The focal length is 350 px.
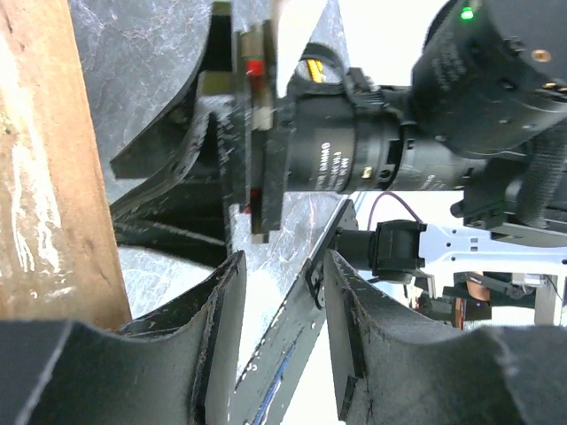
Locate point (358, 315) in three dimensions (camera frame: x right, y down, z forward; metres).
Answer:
(0.016, 0.024, 0.081)

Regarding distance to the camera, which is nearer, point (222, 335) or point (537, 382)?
point (537, 382)

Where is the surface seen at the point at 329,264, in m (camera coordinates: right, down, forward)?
(0.015, 0.019, 0.129)

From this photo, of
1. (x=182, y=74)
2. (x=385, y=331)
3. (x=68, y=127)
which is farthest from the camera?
(x=182, y=74)

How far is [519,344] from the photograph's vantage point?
0.032 metres

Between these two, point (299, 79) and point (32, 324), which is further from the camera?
point (299, 79)

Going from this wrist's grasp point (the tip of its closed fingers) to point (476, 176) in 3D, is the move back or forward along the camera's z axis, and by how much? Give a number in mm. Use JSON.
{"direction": "forward", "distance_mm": 29}

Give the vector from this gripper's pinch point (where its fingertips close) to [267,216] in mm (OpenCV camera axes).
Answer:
(-8, -18, 21)

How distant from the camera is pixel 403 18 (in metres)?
0.594

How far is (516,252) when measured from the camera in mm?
388

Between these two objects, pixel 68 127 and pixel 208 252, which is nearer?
pixel 68 127

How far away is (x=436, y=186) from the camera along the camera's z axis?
180 mm

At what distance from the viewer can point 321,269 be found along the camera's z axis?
19.74 inches

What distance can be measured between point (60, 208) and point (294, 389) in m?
0.433

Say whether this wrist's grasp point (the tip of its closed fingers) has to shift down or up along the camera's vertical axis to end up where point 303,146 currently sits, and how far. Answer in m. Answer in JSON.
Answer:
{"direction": "up", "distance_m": 0.049}

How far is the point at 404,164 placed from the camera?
0.165 meters

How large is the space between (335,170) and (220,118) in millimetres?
68

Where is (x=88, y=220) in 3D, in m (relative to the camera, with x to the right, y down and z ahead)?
(-0.058, 0.002, 0.100)

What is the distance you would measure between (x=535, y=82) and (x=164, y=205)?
15.1 centimetres

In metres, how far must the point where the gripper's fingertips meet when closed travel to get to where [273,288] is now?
0.271

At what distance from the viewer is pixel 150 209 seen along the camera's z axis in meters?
0.166

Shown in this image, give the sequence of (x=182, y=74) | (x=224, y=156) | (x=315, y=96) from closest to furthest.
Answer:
1. (x=224, y=156)
2. (x=315, y=96)
3. (x=182, y=74)

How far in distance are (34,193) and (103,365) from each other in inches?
2.64

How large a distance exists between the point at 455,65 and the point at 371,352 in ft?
0.340

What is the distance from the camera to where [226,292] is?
3.83 inches

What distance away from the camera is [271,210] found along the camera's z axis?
0.167 m

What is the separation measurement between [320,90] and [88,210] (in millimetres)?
111
